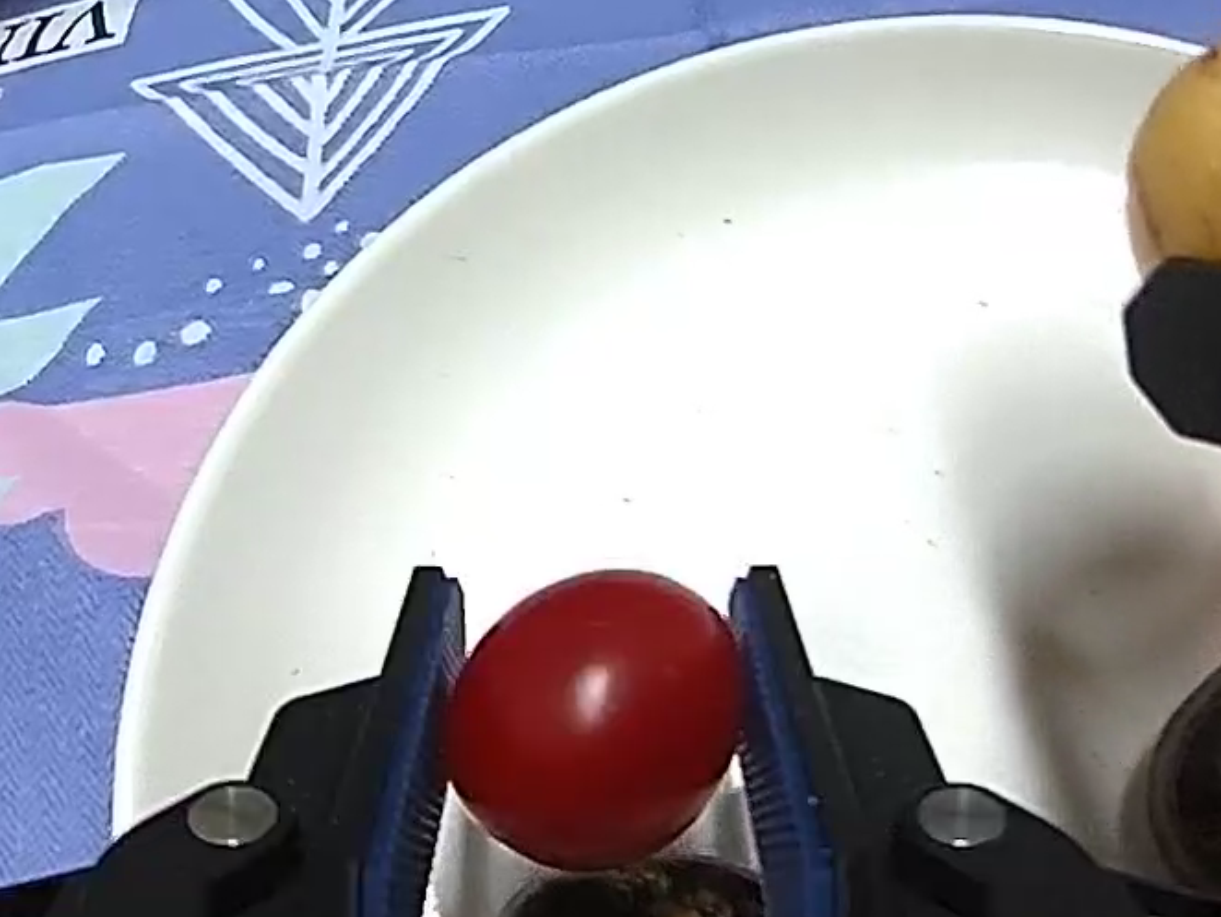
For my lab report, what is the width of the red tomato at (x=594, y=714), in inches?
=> 1.1 in
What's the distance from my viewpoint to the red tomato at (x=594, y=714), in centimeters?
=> 9.7 cm
